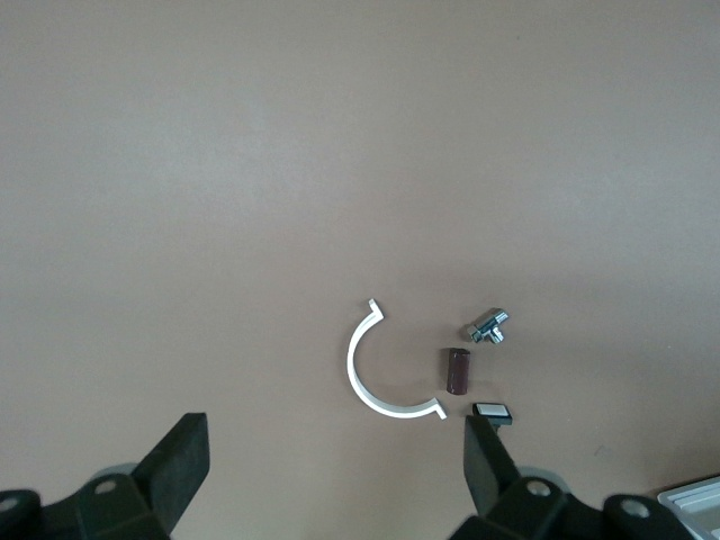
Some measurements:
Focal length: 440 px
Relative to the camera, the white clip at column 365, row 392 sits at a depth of 63.2 cm.
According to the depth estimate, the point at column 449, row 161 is 60.1 cm from the camera.
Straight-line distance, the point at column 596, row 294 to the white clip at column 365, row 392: 36.2 cm.
